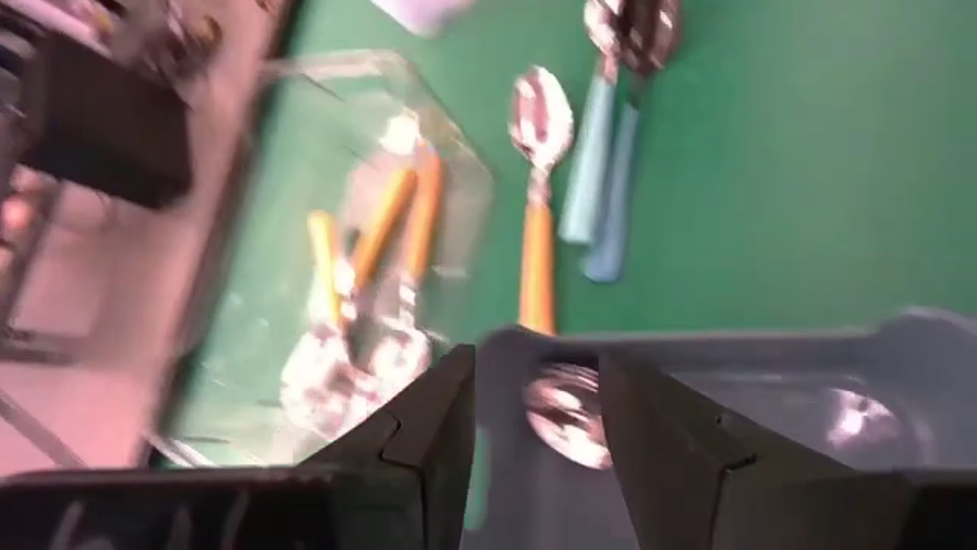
Operator: Sweeping left in the camera image, does the gripper travel away from or toward the light blue handle at (605, 257)?
Robot: away from
Operator: Seen from the reverse side of a transparent slide of this photo, which side of the orange spoon handle at (399, 190) is the light blue handle at (605, 257) on: left or right?
Robot: left
